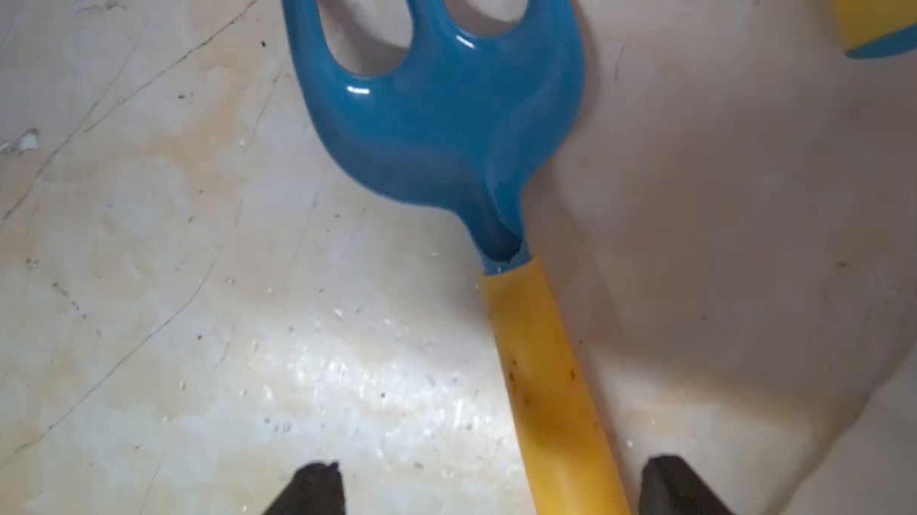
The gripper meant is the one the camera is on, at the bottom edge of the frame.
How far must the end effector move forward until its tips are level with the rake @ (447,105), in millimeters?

Around 66 mm forward.

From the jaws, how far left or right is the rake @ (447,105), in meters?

Probably 0.011 m left.

